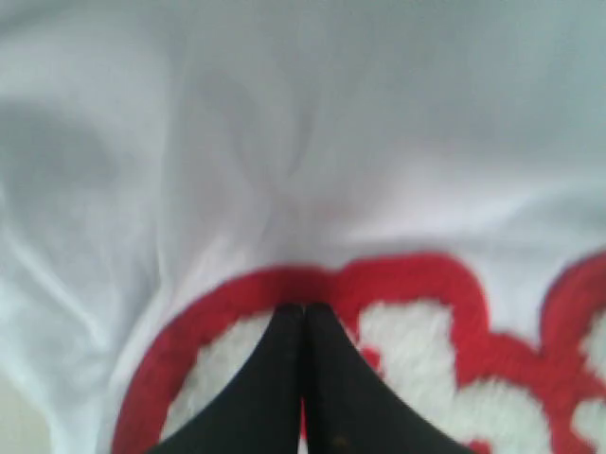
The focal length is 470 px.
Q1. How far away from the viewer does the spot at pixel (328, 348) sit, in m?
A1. 0.092 meters

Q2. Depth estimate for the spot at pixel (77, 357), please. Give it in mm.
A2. 135 millimeters

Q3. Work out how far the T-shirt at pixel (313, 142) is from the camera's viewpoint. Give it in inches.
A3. 5.1 inches

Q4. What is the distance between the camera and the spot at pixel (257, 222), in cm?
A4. 13.3 centimeters

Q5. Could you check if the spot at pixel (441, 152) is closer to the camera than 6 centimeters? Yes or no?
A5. no

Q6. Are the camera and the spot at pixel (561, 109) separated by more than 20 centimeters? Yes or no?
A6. no

